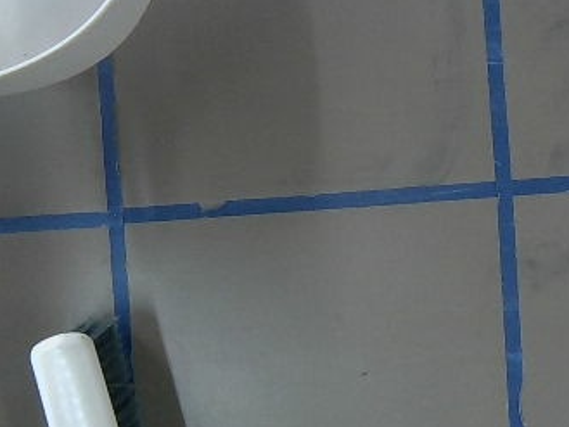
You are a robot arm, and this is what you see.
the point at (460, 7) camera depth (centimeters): 48.3
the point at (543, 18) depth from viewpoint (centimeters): 47.5
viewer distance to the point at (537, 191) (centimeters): 47.6
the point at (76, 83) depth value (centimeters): 52.2
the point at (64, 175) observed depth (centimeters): 52.4
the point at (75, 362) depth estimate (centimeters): 46.4
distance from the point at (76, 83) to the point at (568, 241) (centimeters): 32.1
